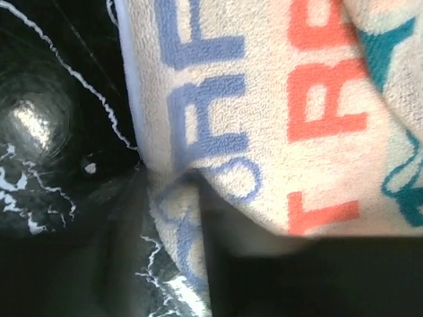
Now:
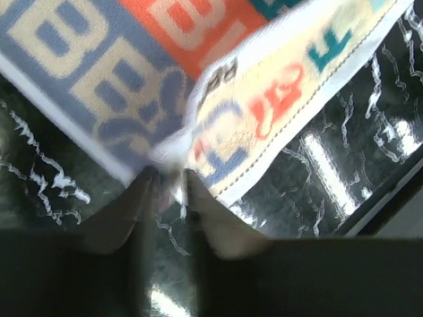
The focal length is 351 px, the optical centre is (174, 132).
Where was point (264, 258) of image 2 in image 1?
on the gripper
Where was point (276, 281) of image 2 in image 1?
on the gripper
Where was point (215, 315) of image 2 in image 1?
on the gripper
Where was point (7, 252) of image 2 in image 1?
on the gripper
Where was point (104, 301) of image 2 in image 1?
on the gripper
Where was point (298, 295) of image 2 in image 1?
on the gripper
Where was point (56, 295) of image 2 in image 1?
on the gripper
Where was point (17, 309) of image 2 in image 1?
on the gripper
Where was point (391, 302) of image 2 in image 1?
on the gripper
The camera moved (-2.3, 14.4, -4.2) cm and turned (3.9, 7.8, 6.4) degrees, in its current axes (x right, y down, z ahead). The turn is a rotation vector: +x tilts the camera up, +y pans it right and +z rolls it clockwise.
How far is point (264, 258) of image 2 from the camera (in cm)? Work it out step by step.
Match in image 1: it moves with the camera, so can't triangulate
Depth by eye ≈ 3.3 cm
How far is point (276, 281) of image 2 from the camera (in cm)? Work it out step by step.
Match in image 1: it moves with the camera, so can't triangulate
Depth by eye ≈ 3.2 cm
